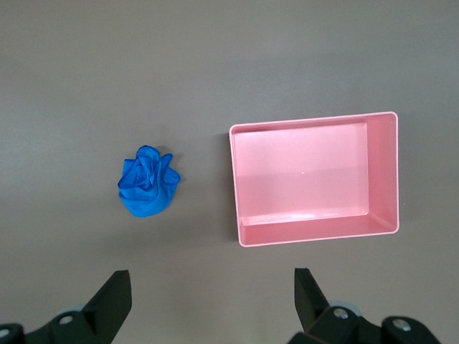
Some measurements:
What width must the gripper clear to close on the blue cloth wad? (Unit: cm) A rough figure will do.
12cm
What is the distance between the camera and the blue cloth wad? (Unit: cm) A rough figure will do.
60cm
